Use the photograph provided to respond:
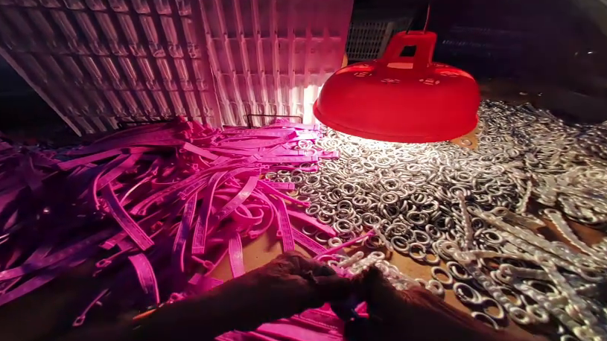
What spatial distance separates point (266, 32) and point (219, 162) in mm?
353

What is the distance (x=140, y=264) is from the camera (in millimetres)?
345

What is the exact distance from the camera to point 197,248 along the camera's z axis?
1.176 ft

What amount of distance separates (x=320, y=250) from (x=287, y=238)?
0.061m

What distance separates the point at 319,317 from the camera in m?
0.270

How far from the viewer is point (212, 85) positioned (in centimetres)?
50.7

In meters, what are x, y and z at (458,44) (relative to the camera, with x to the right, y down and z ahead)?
(1.340, -1.472, 2.061)

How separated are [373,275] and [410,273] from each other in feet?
0.719

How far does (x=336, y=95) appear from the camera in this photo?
14.26 inches

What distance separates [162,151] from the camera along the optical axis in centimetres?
55.8

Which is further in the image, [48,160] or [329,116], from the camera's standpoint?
[48,160]

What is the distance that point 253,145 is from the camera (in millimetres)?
558

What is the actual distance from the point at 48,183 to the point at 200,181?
32.3 cm

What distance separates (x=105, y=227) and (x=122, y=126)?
0.355m

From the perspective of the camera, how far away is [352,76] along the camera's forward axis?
1.170 feet

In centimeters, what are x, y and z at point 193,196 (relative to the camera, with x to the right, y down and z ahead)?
(-20.9, 6.3, 42.3)

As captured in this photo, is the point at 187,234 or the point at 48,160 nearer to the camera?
the point at 187,234

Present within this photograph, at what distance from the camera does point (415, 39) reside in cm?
32.3

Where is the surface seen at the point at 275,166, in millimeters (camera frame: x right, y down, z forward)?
(-69, -13, 538)

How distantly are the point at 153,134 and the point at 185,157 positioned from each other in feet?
0.484
